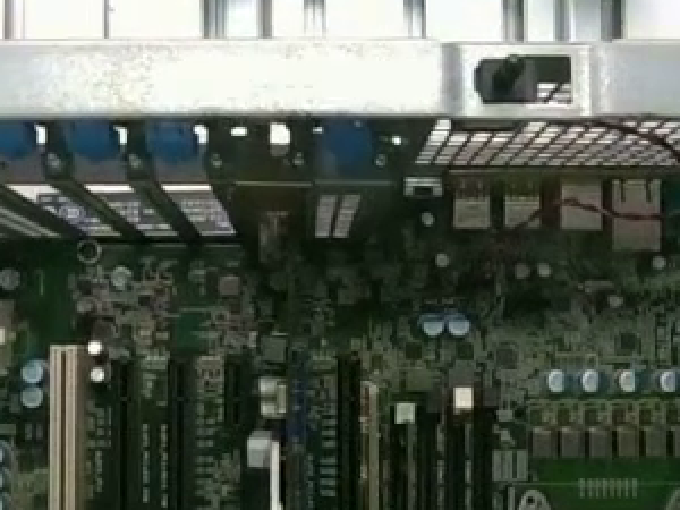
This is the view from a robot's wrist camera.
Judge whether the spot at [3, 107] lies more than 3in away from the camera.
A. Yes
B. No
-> A.
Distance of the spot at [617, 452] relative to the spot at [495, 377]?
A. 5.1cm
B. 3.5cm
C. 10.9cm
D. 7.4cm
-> A.
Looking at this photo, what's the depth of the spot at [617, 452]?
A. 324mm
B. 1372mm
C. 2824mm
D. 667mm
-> A.
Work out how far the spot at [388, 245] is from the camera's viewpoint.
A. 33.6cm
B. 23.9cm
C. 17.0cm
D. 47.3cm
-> A.
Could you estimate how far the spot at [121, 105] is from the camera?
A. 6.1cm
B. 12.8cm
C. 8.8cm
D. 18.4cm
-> D.
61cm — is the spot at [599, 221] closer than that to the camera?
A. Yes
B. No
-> A.
